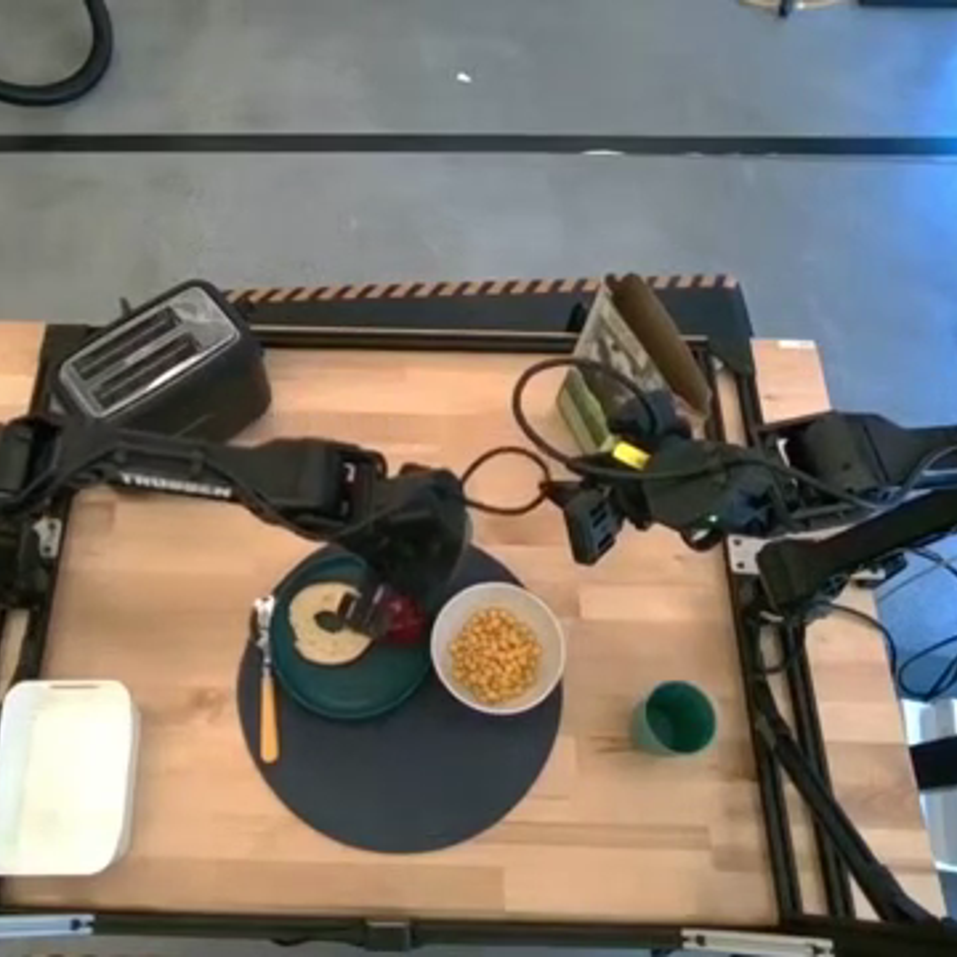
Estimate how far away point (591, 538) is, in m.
0.673
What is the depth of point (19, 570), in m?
0.909
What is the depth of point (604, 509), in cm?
67.9
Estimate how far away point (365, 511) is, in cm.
71.5
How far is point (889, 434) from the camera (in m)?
0.611
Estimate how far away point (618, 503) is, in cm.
70.5
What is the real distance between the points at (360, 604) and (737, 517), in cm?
37.0
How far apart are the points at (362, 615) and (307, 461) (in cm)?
20.0
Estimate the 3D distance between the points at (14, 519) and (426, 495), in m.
0.348
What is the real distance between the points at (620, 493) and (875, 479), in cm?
19.2
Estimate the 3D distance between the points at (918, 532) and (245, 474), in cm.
63.0
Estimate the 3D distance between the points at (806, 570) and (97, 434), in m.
0.727
